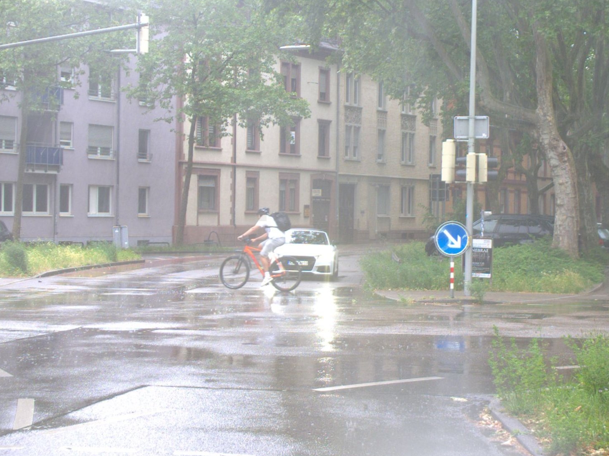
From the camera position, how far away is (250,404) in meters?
11.0

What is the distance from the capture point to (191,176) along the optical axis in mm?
72559

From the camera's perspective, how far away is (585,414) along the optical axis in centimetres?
1001

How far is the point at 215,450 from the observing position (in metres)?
8.96

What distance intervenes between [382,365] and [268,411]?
54.3 ft

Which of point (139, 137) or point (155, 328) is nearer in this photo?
point (155, 328)

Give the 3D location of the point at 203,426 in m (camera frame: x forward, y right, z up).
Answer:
(9.84, -0.69, -1.36)

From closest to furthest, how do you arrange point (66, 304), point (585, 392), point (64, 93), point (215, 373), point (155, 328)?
point (585, 392) → point (215, 373) → point (155, 328) → point (66, 304) → point (64, 93)

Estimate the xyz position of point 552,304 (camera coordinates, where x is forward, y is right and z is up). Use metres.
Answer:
(26.83, 4.63, -1.42)

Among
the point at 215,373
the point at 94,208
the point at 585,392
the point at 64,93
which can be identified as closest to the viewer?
the point at 585,392

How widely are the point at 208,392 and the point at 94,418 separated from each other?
1.66 m

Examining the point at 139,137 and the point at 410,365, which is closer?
the point at 410,365

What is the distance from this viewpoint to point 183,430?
32.0ft

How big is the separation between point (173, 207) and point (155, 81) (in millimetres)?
8661

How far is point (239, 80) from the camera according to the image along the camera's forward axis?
76.0 metres

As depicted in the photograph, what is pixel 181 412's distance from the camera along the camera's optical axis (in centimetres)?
1053

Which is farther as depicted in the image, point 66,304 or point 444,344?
point 66,304

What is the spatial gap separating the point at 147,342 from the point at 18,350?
47.4ft

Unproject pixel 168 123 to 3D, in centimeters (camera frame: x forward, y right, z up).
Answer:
(7096, -678, 515)

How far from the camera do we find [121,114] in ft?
222

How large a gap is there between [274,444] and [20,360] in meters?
21.0

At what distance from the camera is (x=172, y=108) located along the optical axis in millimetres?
71174

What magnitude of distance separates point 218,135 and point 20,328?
1478 inches
